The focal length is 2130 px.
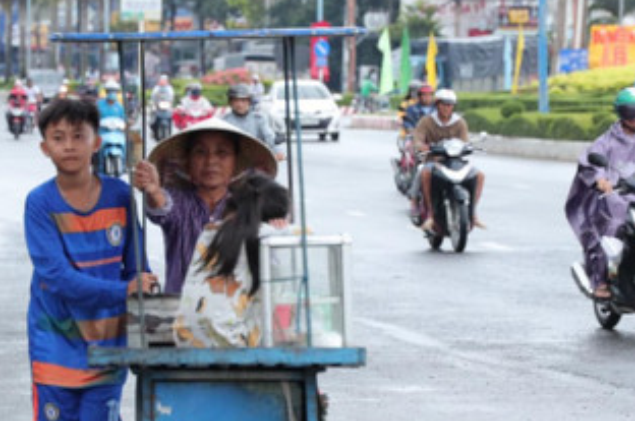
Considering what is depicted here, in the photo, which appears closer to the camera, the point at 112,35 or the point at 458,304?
the point at 112,35

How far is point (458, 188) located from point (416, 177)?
1848 mm

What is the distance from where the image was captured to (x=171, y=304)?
6.38 meters

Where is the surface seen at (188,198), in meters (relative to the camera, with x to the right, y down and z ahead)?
(-0.42, -0.04, 6.96)

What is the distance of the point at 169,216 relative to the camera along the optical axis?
22.6 feet

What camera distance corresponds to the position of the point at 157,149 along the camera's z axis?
22.4ft

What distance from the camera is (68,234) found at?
6452mm

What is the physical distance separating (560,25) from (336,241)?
62.0 m

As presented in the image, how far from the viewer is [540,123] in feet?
157

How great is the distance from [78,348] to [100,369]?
97mm

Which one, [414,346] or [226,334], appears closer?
[226,334]

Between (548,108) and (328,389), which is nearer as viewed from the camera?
(328,389)

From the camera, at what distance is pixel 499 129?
50.5 m

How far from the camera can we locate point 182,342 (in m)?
6.26

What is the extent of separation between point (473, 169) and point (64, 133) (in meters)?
14.9

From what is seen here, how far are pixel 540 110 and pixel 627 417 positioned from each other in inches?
1739

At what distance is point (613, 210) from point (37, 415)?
8.30 metres

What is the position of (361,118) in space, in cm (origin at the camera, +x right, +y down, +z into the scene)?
(140, -292, 6829)

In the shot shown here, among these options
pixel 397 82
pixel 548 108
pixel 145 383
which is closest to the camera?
pixel 145 383

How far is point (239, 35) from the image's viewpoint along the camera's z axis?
6119 mm

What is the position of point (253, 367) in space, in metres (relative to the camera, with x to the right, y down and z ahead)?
(-0.18, 0.44, 5.94)

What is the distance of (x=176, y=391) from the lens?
19.9ft

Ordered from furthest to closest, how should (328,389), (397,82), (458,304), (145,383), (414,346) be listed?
(397,82)
(458,304)
(414,346)
(328,389)
(145,383)
